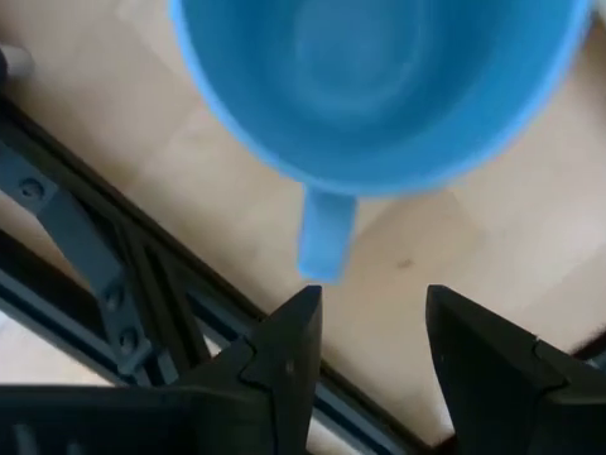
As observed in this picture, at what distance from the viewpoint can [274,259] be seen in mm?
203

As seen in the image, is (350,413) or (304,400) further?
(350,413)

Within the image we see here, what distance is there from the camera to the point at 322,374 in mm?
216

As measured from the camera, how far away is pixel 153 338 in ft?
0.468

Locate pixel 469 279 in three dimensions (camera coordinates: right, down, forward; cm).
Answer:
(8.6, 2.7, 20.8)

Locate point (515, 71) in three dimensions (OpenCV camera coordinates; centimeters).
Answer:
(5.2, -3.8, 9.7)

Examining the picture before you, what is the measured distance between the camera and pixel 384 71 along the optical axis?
0.167 meters

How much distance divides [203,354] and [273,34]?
0.408 ft

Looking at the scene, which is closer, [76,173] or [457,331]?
[457,331]

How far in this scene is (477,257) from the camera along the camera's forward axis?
0.666 ft

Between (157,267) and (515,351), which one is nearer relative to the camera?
(515,351)

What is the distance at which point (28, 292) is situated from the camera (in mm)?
180

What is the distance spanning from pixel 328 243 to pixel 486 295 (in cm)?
13.8

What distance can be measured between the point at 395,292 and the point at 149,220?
12.6 centimetres

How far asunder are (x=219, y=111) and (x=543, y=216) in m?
0.175

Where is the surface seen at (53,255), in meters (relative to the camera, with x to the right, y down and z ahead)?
(-0.115, 0.013, 0.194)

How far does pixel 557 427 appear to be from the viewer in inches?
1.92

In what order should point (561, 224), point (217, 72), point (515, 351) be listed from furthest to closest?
point (561, 224)
point (217, 72)
point (515, 351)

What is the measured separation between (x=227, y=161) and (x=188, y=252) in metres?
0.048

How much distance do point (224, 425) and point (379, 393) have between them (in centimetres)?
21.3

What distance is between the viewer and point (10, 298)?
0.183 meters

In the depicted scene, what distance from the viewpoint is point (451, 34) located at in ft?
0.480

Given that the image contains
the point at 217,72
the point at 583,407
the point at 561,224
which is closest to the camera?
the point at 583,407
